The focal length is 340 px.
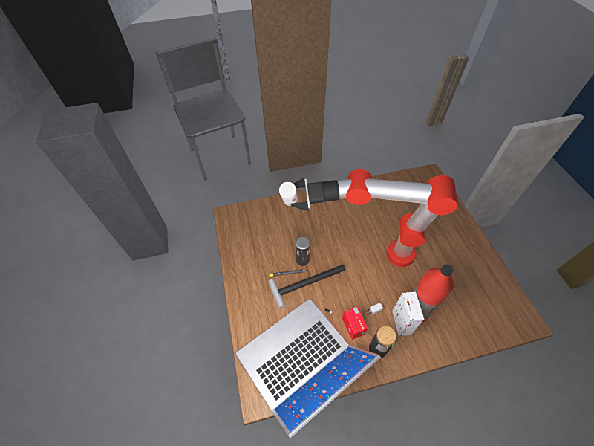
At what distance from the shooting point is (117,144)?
178.9cm

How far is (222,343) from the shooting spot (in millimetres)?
1999

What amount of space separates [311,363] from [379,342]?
23.4 centimetres

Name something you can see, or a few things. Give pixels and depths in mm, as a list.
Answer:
- hammer (300, 284): 1247 mm
- can (302, 250): 1220 mm
- bottle (288, 193): 1086 mm
- box (408, 314): 1051 mm

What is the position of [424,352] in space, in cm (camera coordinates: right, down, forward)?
(41.9, 42.6, 112.8)

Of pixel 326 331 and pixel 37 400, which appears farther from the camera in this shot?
pixel 37 400

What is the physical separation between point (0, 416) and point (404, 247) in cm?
221.6

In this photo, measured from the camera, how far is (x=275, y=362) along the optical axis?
43.41 inches

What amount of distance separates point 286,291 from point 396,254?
1.435 feet

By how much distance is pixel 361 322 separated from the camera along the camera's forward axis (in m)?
1.118

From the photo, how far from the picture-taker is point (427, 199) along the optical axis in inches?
40.59

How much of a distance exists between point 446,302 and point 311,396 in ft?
1.966

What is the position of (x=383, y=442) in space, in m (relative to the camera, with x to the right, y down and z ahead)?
(0.431, 1.093, 1.708)

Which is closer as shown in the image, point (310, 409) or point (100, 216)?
point (310, 409)

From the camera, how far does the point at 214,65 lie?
8.166 ft

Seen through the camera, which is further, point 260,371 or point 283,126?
point 283,126

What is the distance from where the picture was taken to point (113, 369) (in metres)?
1.920

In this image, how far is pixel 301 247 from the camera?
121.0cm
